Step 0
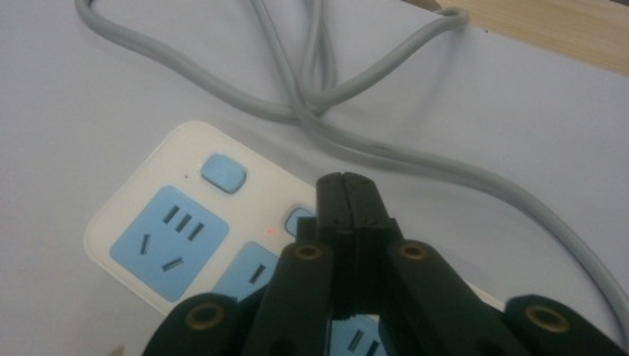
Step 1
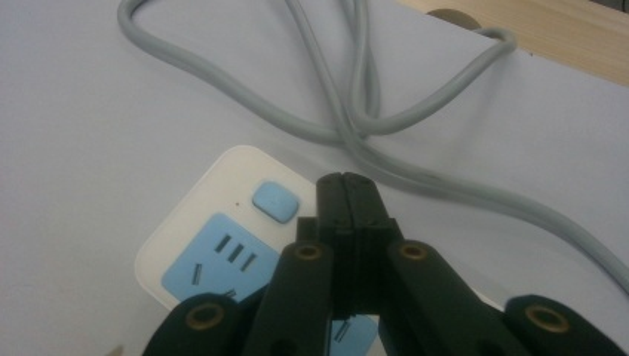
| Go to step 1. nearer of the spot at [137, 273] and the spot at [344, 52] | the spot at [137, 273] |
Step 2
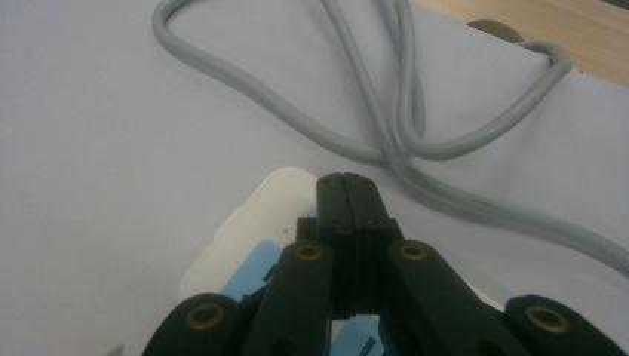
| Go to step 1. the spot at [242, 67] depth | 19 centimeters |
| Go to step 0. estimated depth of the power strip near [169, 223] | 13 centimeters |
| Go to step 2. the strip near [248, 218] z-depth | 13 centimeters |
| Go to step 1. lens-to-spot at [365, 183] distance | 11 centimeters |
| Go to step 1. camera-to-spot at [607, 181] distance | 17 centimeters |
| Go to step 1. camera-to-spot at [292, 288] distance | 6 centimeters |
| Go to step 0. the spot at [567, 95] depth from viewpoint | 19 centimeters |
